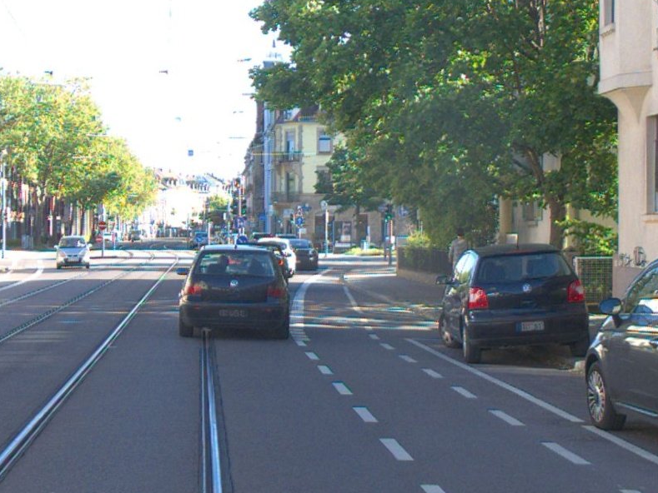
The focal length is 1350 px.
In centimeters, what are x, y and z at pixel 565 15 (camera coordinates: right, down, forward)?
(431, -402, 2488)

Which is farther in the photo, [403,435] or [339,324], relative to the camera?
[339,324]

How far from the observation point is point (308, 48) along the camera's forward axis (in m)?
26.8

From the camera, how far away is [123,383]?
14.0 metres

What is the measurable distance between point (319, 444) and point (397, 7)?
17522mm

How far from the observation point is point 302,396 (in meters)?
13.0

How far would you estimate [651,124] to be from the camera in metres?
22.4

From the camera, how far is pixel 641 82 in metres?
22.2

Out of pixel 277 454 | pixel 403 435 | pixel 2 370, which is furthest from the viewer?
pixel 2 370

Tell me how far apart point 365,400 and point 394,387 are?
1.16 metres

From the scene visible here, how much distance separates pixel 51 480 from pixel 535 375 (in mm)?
8603

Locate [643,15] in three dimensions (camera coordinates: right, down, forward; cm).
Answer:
(508, -358, 2222)

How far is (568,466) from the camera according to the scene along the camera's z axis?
31.0 feet

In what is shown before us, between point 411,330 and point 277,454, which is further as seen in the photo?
point 411,330

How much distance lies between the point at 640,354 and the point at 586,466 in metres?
1.56

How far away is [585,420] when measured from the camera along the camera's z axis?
478 inches

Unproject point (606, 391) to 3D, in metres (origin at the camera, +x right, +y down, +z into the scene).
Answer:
(2.37, 1.19, 11.74)

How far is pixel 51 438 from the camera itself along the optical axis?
1024 cm

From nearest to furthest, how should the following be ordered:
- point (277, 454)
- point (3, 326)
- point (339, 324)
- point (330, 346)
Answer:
point (277, 454), point (330, 346), point (3, 326), point (339, 324)

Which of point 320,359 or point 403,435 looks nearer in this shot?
point 403,435

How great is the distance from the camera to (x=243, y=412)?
11821 millimetres

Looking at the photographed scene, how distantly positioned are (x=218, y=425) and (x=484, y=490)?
11.0 ft

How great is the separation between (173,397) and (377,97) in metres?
14.8
